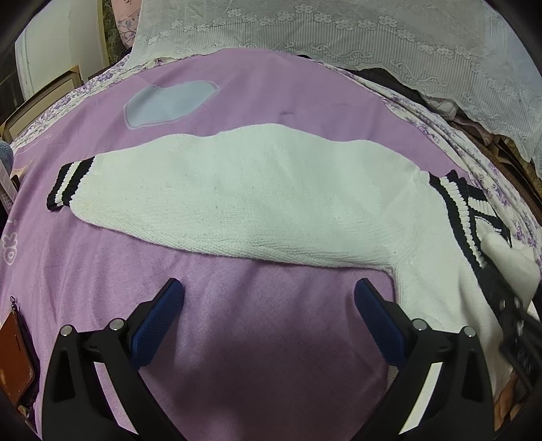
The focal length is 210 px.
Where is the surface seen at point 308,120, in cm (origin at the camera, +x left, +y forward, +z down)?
(-4.9, 22.6, -12.3)

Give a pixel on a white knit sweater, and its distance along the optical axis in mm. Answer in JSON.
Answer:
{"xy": [236, 196], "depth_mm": 143}

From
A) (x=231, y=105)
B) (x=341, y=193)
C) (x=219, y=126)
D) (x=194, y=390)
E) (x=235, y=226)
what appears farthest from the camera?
(x=231, y=105)

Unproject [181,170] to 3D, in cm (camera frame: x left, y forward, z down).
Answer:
(7.0, 15.3, -4.2)

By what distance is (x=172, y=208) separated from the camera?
0.134 metres

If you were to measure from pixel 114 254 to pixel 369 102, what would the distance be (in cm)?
41.1

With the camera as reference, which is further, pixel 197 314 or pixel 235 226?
pixel 235 226

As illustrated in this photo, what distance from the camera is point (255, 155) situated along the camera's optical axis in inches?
6.48

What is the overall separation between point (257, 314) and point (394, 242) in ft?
0.371

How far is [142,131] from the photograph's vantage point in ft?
0.654

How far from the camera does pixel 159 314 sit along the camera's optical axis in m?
0.077

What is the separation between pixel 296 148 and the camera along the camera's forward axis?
0.177 m

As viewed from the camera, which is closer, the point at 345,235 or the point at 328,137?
the point at 345,235

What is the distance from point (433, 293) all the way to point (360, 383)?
0.086 m

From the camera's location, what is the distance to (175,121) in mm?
210

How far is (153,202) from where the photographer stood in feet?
0.445

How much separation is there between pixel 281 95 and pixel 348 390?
1.097 feet

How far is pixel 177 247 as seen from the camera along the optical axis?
4.72 inches
